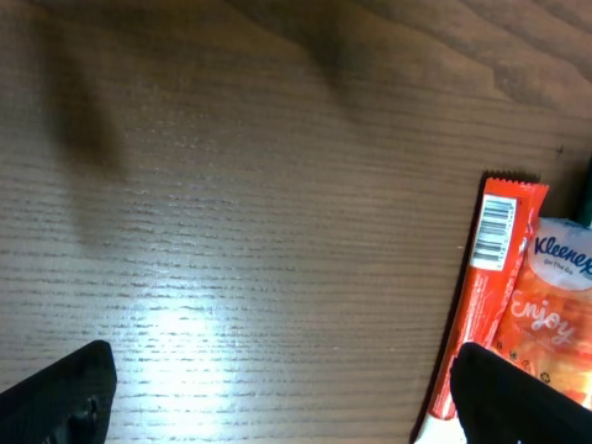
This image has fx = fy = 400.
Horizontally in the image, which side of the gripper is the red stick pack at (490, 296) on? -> Right.
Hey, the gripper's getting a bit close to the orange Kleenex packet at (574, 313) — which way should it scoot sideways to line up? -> Right.
